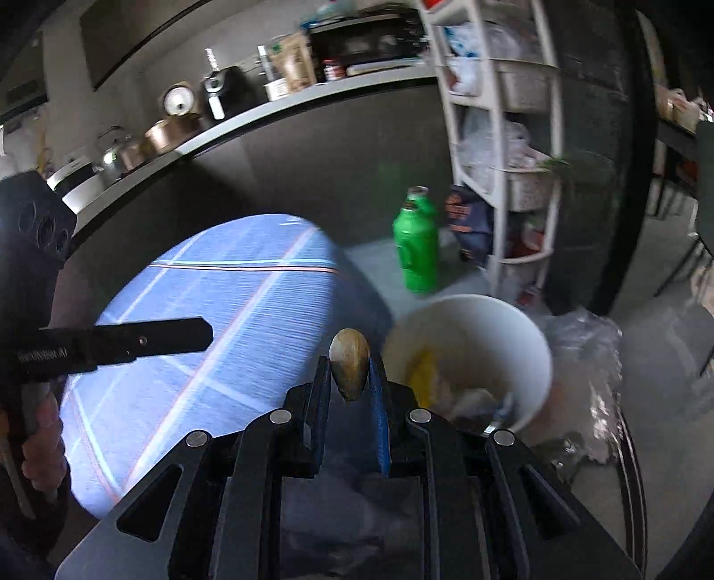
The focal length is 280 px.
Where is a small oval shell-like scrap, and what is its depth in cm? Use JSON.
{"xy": [349, 364], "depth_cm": 12.2}
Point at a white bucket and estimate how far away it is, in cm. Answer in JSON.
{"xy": [512, 338], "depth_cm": 31.5}
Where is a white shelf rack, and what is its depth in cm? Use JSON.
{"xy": [499, 133], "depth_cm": 48.7}
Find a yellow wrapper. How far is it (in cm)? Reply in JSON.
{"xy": [422, 374], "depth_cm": 37.4}
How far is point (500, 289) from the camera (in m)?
0.818
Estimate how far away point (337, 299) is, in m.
0.267
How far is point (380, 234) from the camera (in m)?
1.276
